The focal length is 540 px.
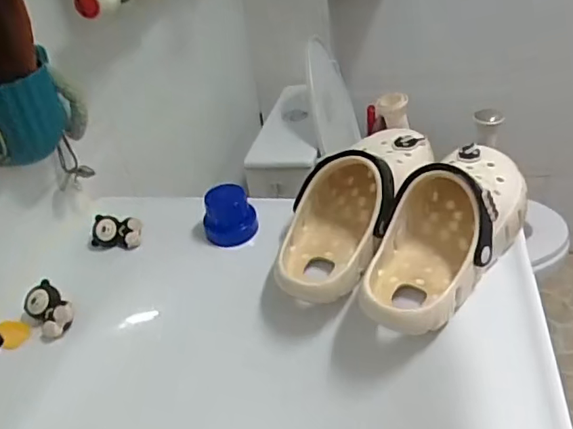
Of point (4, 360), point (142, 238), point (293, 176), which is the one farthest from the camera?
point (293, 176)

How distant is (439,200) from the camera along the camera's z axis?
0.601 m

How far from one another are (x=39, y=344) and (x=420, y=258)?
374 mm

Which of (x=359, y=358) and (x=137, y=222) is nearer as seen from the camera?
(x=359, y=358)

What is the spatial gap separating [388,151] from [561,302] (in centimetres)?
128.7

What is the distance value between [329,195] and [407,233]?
4.77 inches

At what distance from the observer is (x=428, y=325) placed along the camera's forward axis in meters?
0.463

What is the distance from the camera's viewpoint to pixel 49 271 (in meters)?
0.594

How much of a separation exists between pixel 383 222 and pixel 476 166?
11.9cm

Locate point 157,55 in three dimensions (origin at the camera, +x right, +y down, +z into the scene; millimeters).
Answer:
(-246, -302, 1029)

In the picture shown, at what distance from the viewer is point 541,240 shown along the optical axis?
115.9cm

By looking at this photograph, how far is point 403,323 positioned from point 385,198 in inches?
4.98

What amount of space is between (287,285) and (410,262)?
0.123 metres

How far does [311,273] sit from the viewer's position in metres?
0.566

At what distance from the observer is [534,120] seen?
1.367m

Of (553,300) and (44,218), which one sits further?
(553,300)

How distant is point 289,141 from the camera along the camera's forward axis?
1050 mm

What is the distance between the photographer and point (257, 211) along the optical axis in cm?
63.5

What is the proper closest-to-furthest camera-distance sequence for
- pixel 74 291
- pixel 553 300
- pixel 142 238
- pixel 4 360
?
pixel 4 360 < pixel 74 291 < pixel 142 238 < pixel 553 300

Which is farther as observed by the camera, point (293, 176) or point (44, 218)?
point (293, 176)

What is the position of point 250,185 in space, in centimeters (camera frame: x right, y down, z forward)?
(-7.3, -6.0, 109.6)

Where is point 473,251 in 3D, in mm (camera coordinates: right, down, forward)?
(163, 32, 471)

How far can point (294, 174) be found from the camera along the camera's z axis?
3.437 feet
